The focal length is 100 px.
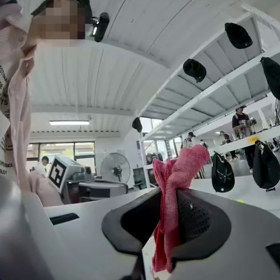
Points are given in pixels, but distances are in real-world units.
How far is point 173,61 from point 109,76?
4.392 ft

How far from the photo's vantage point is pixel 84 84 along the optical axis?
6.590 ft

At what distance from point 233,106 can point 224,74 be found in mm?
437

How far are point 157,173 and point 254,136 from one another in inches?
23.18

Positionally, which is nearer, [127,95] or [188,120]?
[188,120]

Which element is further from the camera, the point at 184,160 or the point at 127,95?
the point at 127,95

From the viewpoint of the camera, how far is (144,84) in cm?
225.1

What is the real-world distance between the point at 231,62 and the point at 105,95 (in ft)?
8.784

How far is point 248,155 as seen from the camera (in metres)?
1.335

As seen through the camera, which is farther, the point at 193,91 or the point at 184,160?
the point at 193,91

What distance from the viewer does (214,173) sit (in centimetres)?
46.7

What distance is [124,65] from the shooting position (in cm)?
169.0

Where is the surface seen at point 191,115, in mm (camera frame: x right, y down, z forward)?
(546, -268, 924)

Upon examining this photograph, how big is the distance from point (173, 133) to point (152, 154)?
12.076 feet

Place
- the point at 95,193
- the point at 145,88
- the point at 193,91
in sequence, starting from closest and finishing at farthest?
the point at 95,193
the point at 193,91
the point at 145,88

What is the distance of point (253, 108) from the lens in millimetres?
2648

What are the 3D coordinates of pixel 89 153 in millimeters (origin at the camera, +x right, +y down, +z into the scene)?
(-2263, 596, 4315)

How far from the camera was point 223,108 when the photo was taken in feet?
2.557

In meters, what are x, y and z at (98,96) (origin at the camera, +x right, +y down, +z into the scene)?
(-1.130, -1.115, 2.477)

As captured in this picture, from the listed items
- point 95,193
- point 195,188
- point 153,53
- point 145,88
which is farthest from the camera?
point 145,88

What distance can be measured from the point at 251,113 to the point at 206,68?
5.302 metres

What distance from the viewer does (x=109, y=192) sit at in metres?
0.190

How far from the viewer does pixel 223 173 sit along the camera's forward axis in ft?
1.334
